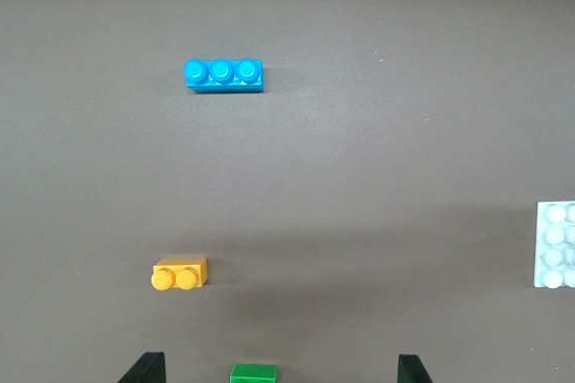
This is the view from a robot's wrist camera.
Which side of the frame must the small orange-yellow plastic block at (173, 273) be shifted toward so it is in line with the gripper?

Right.

Judging by the camera view, is the green brick at (251, 380) farther away than 20 cm from the gripper's fingertips, straight-line? Reply YES or NO.

YES.

Looking from the small orange-yellow plastic block at (173, 273) in the image, is the green brick at (251, 380) up or down?

Down.

Hey, if I nudge the gripper 50 cm forward, are the fingertips going to end up short of the small orange-yellow plastic block at (173, 273)? Reply YES or NO.

NO.

